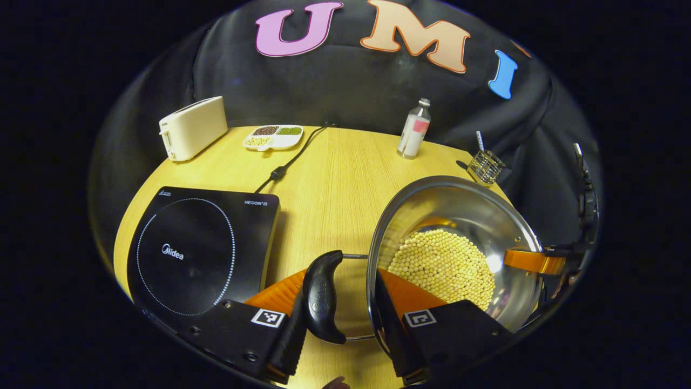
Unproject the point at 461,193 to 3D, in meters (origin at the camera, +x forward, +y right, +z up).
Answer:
(0.175, 0.142, 0.006)

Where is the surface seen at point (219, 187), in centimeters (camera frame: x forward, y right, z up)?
(28.0, -25.0, 2.5)

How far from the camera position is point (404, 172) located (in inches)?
14.96

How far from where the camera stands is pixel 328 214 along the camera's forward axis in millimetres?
270

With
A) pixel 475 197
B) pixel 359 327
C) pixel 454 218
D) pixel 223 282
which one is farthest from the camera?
pixel 454 218

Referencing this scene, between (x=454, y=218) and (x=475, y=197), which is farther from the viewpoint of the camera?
(x=454, y=218)

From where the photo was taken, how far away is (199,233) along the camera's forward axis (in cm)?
15.1

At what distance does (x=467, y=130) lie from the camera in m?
0.487

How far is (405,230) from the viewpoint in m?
0.181

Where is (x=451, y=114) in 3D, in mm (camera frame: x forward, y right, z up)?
(452, 371, 333)

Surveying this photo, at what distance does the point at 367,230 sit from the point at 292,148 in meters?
0.298

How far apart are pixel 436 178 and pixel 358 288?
17.2cm

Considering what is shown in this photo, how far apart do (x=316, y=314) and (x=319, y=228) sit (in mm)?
177

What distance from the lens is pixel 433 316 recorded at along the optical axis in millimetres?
54

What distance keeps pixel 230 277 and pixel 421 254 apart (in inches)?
8.14

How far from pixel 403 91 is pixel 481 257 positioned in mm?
542

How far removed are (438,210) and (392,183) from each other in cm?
16.3

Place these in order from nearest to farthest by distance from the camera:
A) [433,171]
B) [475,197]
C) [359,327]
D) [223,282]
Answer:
[223,282]
[359,327]
[475,197]
[433,171]

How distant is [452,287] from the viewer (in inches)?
5.63

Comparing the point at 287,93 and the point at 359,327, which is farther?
the point at 287,93

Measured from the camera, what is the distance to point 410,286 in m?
0.097

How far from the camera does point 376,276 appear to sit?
0.111m

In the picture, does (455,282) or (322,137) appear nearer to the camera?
(455,282)
